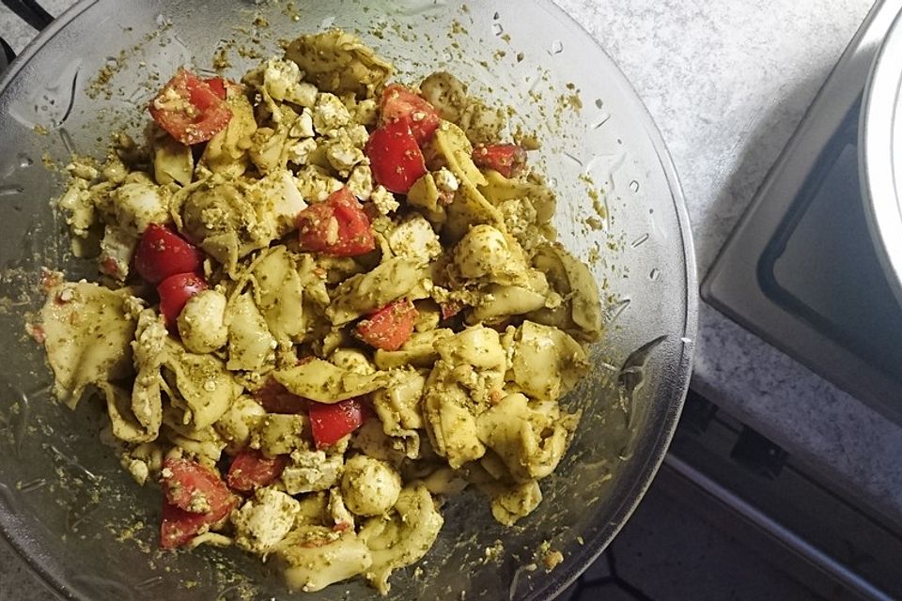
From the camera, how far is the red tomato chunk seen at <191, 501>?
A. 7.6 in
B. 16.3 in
B.
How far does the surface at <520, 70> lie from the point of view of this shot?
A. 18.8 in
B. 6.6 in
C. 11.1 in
A.
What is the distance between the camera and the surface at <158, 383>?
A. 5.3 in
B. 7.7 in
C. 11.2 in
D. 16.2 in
D.
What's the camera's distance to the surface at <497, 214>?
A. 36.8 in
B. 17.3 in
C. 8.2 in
B.
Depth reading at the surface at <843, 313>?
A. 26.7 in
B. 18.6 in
B.
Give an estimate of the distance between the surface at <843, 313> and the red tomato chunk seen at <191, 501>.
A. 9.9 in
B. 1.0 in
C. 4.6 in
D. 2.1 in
A.
